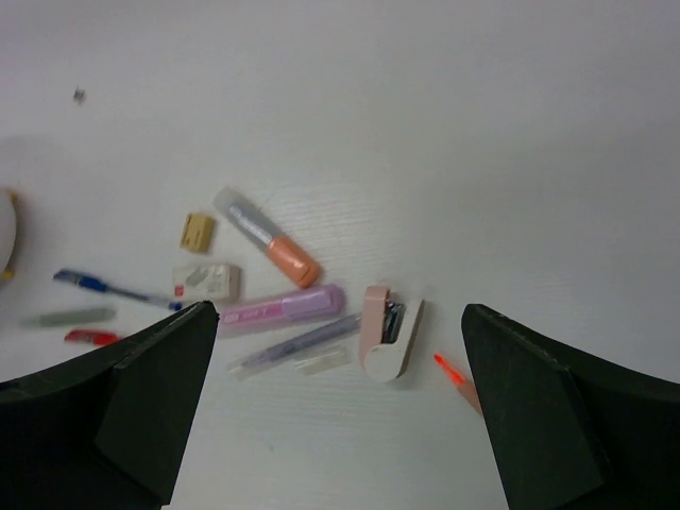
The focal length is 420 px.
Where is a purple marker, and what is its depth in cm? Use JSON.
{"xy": [315, 303], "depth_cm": 31.7}
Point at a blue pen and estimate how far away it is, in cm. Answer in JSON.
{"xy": [83, 281], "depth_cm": 39.3}
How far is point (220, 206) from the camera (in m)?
0.367
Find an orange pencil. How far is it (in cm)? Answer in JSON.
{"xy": [465, 388], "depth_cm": 28.3}
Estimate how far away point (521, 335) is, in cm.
10.7
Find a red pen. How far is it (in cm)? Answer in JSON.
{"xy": [96, 337], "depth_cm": 37.9}
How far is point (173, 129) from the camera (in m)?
0.408
